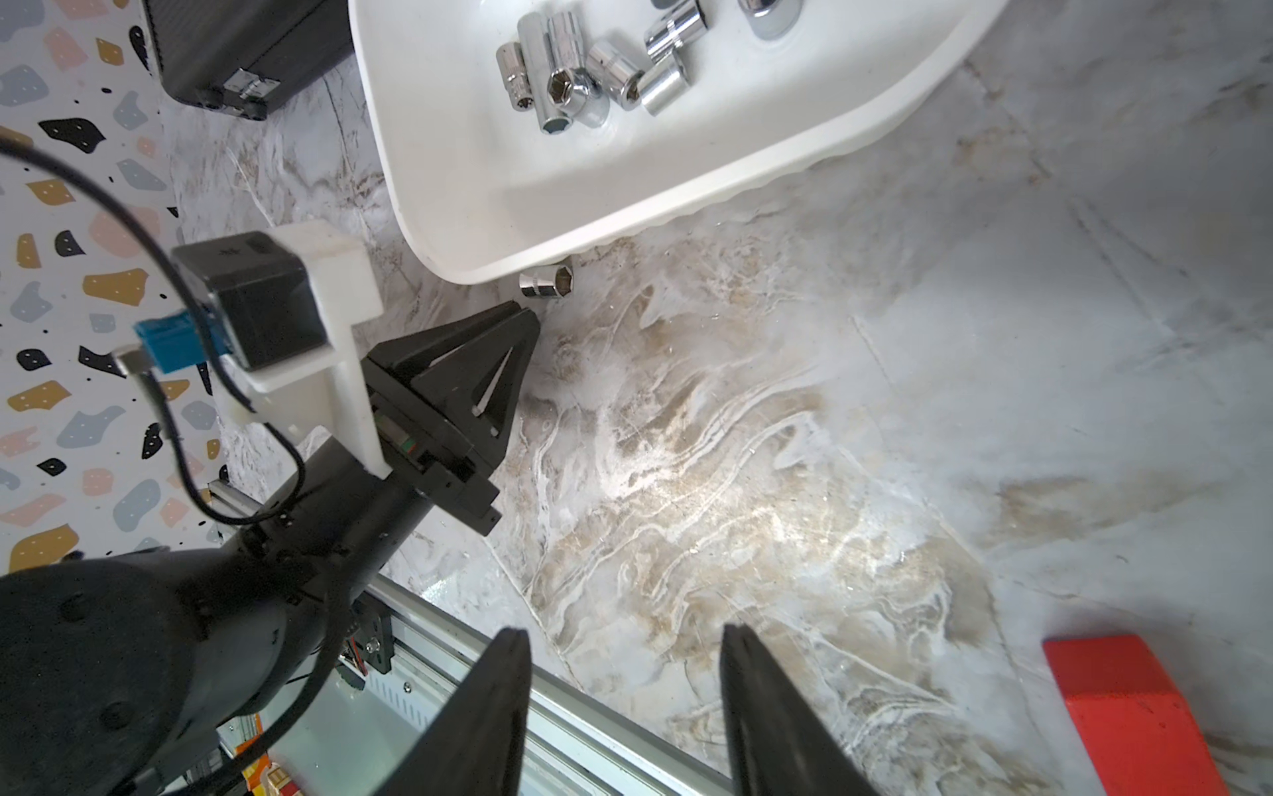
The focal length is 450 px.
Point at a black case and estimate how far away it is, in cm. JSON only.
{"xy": [241, 54], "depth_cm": 28.8}
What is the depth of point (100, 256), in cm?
51.3
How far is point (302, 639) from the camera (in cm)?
18.4
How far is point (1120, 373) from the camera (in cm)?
14.8
